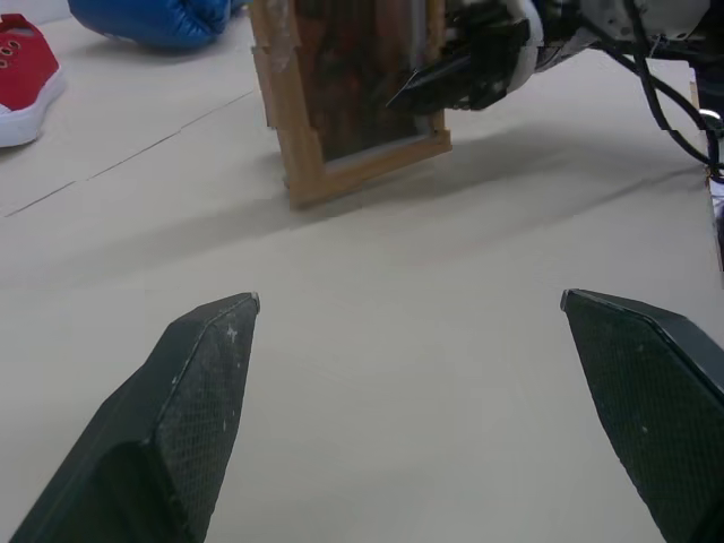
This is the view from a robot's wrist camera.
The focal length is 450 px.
Could you estimate how far the spot at pixel (65,95) is from the camera? Round it.
Answer: 41 centimeters.
please estimate depth for the spot at pixel (216,368)
Round it.
Answer: Approximately 8 centimeters.
Judge whether the spot at pixel (620,389) lies more than 16 centimeters away from the camera.
Answer: No
For my depth test, please say which of the spot at pixel (623,201) and the spot at pixel (276,249) is the farther object.
Answer: The spot at pixel (623,201).
distance camera the spot at pixel (589,327)
Round it.
Answer: About 9 centimeters.
Camera-to-spot at pixel (187,487) range? Round it.
Answer: 6 centimeters or so.
Estimate the distance that separates the spot at pixel (623,201) and the spot at pixel (187,487). Round it.
Answer: My estimate is 33 centimeters.
What's the spatial distance between the spot at pixel (589,327) and the spot at pixel (216,368)? Round it.
Answer: Around 7 centimeters, point to point.
